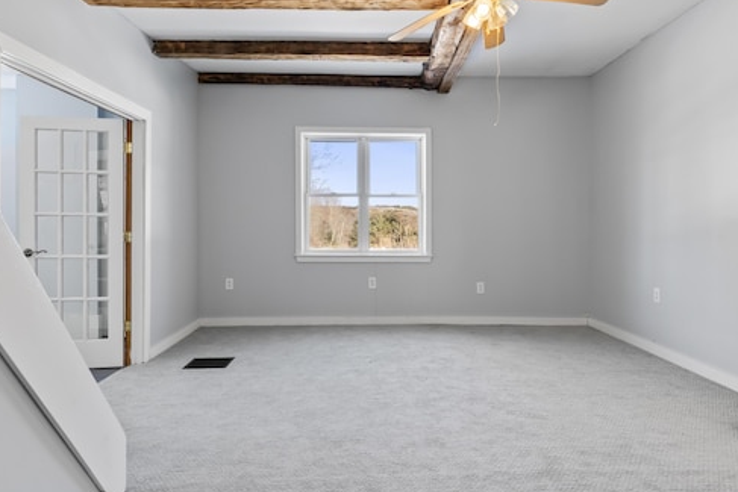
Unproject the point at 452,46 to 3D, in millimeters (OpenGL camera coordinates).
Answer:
(673, 1616, -3763)

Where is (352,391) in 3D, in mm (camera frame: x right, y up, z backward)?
(-109, -968, -3209)

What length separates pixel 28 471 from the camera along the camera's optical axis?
1512mm

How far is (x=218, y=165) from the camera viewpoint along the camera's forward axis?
5201 millimetres

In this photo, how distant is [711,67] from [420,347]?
10.2 feet

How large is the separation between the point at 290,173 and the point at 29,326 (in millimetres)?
3838

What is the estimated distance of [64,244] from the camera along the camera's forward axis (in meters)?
3.80

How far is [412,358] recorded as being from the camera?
397 cm

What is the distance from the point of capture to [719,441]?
95.3 inches

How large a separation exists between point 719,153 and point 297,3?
3.10 m

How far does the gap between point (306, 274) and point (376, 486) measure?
11.1 ft

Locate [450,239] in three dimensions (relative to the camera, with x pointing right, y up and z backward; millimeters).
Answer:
(912, 73, -5256)

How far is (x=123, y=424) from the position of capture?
8.90ft

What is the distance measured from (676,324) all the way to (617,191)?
1.47 metres

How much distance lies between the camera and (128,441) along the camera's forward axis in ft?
8.26

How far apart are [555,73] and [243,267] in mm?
3983

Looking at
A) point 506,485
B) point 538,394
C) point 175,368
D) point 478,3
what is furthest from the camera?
point 175,368

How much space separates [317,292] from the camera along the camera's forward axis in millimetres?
5275

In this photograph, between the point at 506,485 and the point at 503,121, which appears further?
the point at 503,121

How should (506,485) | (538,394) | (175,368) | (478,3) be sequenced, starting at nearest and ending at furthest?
1. (506,485)
2. (478,3)
3. (538,394)
4. (175,368)

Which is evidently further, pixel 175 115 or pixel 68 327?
pixel 175 115

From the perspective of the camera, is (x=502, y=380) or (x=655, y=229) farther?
(x=655, y=229)

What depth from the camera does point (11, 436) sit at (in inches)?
57.2
